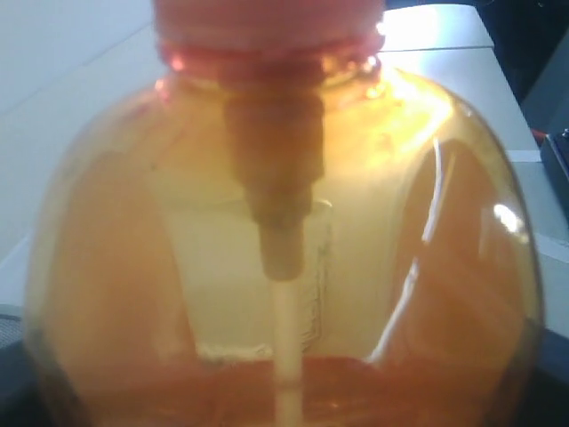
whats closer to the camera the spot at (26, 225) or the spot at (52, 113)
The spot at (26, 225).

Please report the distance between the lens and the spot at (16, 102). (in millimeters) A rough figure will do.
Approximately 670 millimeters.

In this image, which is closer: the spot at (22, 195) or the spot at (19, 78)?
The spot at (22, 195).

